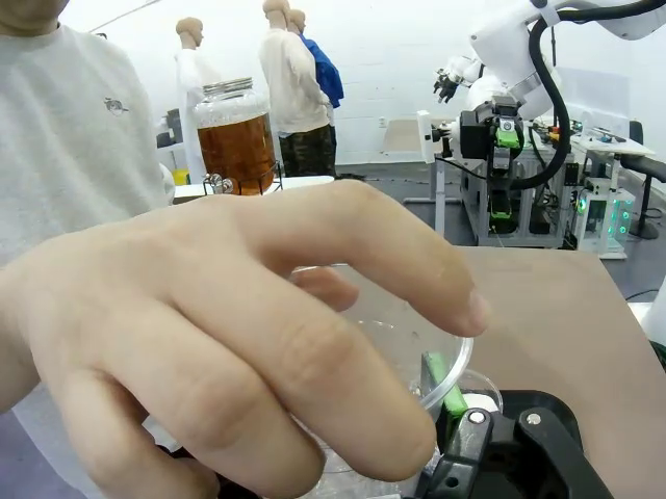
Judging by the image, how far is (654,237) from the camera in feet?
7.366

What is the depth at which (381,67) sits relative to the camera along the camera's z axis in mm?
3279

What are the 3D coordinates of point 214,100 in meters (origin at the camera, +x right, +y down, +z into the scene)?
(-0.249, -0.324, 0.712)

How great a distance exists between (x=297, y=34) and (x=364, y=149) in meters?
2.024

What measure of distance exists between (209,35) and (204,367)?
4093 millimetres

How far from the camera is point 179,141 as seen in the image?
11.896ft

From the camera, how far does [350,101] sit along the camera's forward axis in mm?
3504

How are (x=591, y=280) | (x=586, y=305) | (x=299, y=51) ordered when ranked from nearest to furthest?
(x=586, y=305) → (x=591, y=280) → (x=299, y=51)

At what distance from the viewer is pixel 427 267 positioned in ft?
0.310

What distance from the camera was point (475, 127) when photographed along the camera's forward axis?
465mm

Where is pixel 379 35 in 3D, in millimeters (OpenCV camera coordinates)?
(418, -2070, 3113)

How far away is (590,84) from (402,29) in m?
1.992

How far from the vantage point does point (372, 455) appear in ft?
0.256

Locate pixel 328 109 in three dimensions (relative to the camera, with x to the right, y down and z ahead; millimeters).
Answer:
(-37, -835, 2042)

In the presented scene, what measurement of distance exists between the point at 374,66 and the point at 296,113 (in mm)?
1799

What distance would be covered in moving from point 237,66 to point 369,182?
1803 mm

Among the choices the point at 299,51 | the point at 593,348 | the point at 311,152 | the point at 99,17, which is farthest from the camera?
the point at 99,17

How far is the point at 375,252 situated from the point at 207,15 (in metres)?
4.103

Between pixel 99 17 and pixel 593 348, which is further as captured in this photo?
pixel 99 17

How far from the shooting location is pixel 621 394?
1.272 ft

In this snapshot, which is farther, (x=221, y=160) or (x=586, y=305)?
(x=221, y=160)

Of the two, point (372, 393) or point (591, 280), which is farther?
point (591, 280)

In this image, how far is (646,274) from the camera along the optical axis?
75.71 inches
